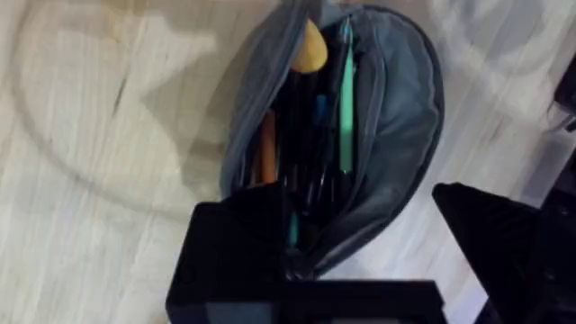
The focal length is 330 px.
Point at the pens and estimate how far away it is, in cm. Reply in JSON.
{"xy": [346, 107], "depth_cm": 24.7}
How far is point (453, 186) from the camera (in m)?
0.184
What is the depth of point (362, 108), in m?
0.250
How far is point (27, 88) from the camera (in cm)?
22.1
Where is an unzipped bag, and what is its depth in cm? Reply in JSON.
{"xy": [395, 117], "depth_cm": 22.7}
